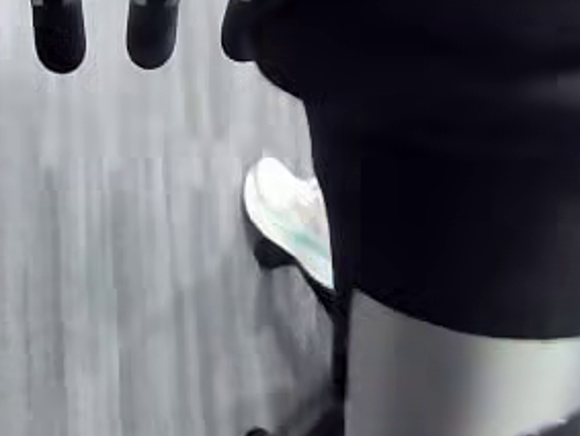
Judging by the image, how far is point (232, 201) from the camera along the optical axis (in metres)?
1.03

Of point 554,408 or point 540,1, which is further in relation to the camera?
point 554,408

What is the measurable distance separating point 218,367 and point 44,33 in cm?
87.1

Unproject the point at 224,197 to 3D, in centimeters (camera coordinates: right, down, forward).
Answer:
(-10.8, -3.3, 100.7)

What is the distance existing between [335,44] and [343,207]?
2.0 cm

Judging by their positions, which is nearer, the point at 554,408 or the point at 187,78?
the point at 554,408

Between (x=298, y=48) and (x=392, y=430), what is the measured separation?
0.05 metres

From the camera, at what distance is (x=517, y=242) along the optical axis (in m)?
0.06

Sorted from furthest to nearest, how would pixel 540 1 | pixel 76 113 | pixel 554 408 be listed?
pixel 76 113
pixel 554 408
pixel 540 1

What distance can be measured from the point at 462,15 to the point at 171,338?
0.90m

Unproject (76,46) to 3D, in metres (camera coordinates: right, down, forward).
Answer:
(-0.065, -0.052, 0.178)

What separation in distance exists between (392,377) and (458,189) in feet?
0.08

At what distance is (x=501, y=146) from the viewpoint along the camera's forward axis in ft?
0.18

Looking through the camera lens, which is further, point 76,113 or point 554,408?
point 76,113

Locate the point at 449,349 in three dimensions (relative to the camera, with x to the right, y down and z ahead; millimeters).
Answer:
(16, 13, 70)

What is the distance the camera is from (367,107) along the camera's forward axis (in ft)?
0.19

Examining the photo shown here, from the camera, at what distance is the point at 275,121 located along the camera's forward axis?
1129 millimetres

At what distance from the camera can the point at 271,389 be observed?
3.594ft

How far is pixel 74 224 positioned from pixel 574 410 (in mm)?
763

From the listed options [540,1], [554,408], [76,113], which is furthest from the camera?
[76,113]

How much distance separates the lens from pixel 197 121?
0.96 metres

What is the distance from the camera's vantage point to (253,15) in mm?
61

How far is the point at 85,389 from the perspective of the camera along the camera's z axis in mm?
790
